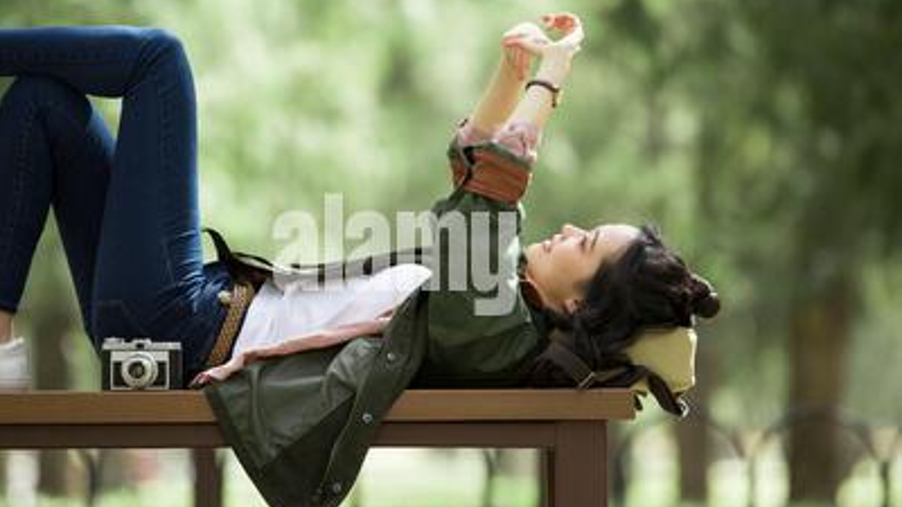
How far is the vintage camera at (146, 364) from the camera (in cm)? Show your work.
Edges: (100, 364), (183, 364)
Actual size ≈ 21.6 cm
Size in the image = 183 - 100 = 83 px
Focal length ≈ 3340 px
Distance from the camera = focal length * actual size / size in the image = 3340 * 21.6 / 83 = 869.2 cm
